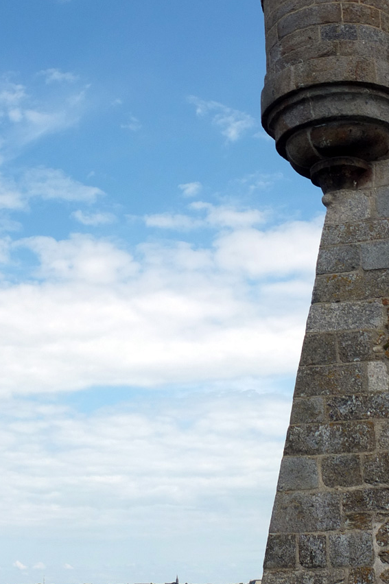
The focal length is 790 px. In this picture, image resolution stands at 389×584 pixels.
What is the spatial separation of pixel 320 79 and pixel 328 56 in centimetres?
19

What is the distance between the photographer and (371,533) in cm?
498

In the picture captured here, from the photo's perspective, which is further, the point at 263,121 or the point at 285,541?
the point at 263,121

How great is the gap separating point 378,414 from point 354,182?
5.81 feet

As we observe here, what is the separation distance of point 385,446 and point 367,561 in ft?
2.40

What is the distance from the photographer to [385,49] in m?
5.88

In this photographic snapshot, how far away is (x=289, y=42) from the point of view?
5982mm

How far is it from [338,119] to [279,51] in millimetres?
778

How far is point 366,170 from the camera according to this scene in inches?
234

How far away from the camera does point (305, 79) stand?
576 cm

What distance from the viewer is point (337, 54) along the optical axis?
5731mm

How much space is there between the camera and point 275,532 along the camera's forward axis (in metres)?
5.14

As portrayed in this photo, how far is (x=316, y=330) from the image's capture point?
221 inches

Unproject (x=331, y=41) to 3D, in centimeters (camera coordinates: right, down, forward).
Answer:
(99, -181, 579)

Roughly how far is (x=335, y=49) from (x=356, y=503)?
3.17 metres

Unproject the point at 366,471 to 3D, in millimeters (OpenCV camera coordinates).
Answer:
(1106, 1161, 5131)

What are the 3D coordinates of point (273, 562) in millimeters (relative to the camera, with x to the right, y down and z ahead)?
(504, 1731, 5062)

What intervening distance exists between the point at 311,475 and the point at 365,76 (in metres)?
2.81

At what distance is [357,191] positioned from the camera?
5937 mm
